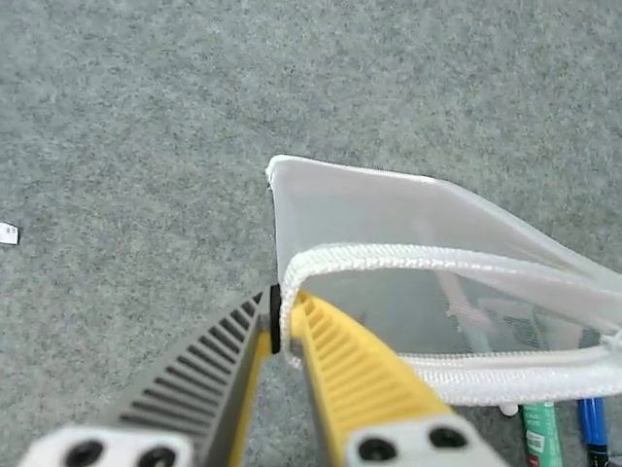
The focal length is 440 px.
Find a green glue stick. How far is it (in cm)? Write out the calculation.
Pixel: (539, 432)
Edge pixels: (525, 438), (557, 433)
Size in the image = √((557 − 525)² + (438 − 433)²) = 32 px
Real size ≈ 2.2 cm
Depth = focal length × real size ÷ size in the image = 440 × 2.2 ÷ 32 = 30.3 cm
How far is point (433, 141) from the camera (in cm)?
32.6
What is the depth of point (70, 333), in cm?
28.5
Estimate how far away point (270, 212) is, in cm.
30.7
